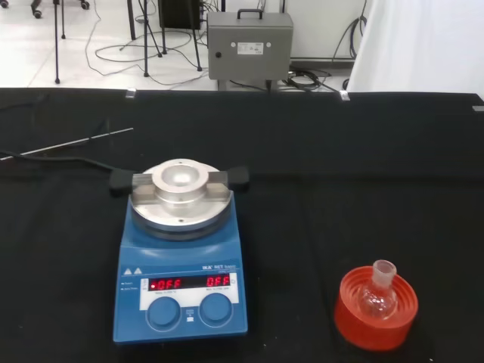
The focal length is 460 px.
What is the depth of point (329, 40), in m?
2.62
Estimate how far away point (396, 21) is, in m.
1.77
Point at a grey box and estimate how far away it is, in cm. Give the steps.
Pixel: (249, 46)
Opposite edges: (209, 45), (290, 45)
Apparent span = 290 - 209 = 81 px
Real span ≈ 39.8 cm
Depth = focal length · real span / apparent span = 460 · 39.8 / 81 = 226.0 cm
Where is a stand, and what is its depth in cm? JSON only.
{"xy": [370, 333], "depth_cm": 55.1}
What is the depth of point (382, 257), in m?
0.69
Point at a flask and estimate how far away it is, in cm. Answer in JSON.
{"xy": [376, 296], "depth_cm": 56.4}
